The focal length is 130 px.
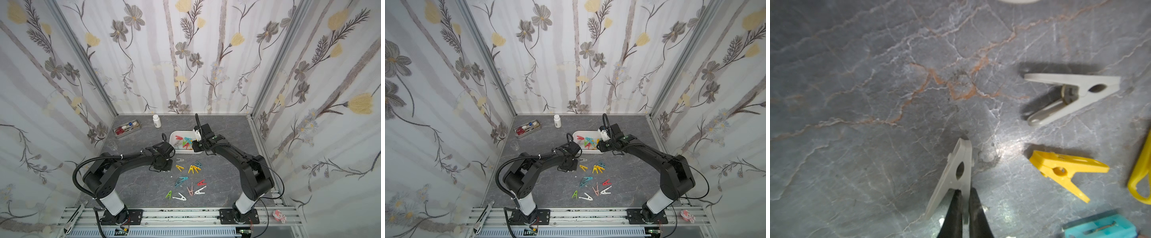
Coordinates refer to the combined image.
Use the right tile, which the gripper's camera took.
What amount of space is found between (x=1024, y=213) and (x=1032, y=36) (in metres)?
0.12

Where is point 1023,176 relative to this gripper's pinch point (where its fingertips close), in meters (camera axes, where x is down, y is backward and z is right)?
(-0.011, 0.000, 0.043)

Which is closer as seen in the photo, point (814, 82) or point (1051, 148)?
point (814, 82)

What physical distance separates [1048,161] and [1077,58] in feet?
0.20

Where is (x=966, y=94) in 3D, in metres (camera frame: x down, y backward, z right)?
(-0.013, -0.078, 0.002)

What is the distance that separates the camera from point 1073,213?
110mm

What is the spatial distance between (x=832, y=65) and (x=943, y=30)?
0.06 metres

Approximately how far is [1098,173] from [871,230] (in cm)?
17.3

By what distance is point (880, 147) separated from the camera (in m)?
0.08

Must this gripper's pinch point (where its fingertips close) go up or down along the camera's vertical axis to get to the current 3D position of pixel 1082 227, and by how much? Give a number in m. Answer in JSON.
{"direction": "down", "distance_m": 0.037}

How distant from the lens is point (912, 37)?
6.9 centimetres

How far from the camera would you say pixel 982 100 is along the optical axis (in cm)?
8.0

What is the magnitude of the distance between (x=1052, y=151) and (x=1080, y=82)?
0.04m

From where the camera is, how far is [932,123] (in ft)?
0.26

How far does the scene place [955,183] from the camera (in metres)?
0.08

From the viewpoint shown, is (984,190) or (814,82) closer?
(814,82)

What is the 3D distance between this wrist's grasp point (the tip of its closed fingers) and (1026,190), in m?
0.05

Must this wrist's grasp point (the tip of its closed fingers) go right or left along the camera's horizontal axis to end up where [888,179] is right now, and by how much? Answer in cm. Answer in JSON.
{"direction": "left", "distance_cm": 4.8}

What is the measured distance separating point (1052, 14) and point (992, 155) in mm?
83

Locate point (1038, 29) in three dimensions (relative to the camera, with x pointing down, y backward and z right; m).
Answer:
(-0.046, -0.074, 0.042)

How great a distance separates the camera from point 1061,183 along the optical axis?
0.288ft

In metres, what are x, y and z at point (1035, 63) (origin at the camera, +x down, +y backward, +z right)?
(-0.030, -0.078, 0.042)

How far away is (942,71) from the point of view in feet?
0.24

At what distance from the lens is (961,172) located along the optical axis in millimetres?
80
